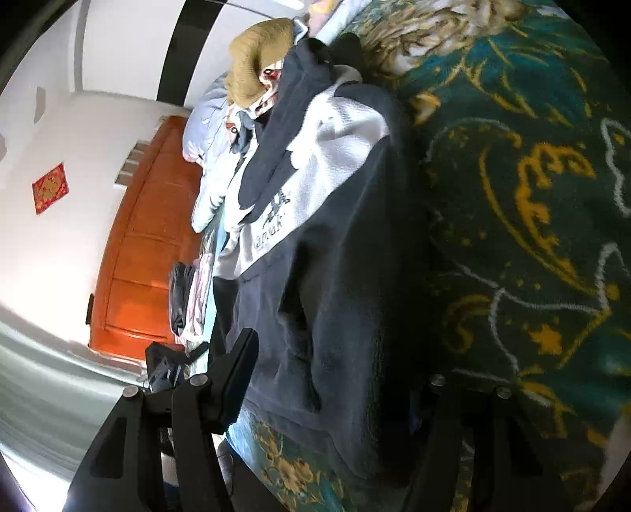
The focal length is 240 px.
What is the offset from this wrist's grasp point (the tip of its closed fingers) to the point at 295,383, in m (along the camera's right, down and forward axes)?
(-0.013, 0.029, 0.002)

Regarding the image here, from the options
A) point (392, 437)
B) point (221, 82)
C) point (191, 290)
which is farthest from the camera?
point (221, 82)

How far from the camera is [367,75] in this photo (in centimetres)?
18.9

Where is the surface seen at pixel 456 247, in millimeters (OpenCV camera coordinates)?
(63, -11, 96)

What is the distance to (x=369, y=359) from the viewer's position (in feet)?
0.29

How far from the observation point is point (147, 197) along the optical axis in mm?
1182

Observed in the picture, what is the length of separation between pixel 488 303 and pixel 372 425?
0.07 meters

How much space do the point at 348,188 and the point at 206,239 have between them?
1.12m

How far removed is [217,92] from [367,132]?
3.850ft

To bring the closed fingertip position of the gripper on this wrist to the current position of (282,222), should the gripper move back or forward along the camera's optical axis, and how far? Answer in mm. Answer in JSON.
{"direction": "forward", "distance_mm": 128}

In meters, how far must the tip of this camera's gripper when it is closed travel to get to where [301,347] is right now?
0.01

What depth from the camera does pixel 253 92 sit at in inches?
16.27

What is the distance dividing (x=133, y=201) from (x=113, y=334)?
79.3 cm

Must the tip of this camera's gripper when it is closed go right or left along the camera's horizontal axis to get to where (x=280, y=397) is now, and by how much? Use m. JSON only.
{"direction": "left", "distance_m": 0.024}

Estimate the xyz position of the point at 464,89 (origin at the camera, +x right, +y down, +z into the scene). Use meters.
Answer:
(0.088, -0.108, 0.092)

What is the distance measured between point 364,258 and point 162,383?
0.36 meters

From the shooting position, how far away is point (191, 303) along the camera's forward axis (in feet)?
2.39

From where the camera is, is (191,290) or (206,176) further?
(206,176)

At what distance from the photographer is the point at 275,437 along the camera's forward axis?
0.20 meters

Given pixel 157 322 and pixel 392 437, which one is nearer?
pixel 392 437

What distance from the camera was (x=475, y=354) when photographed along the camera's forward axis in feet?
0.26

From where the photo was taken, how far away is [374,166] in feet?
0.40

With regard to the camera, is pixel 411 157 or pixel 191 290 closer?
pixel 411 157

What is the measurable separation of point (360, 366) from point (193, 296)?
77.4 cm

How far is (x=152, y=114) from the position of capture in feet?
4.54

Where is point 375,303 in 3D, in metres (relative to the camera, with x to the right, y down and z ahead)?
(0.024, 0.013, 0.093)

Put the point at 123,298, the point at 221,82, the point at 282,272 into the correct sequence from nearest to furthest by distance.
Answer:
the point at 282,272, the point at 221,82, the point at 123,298
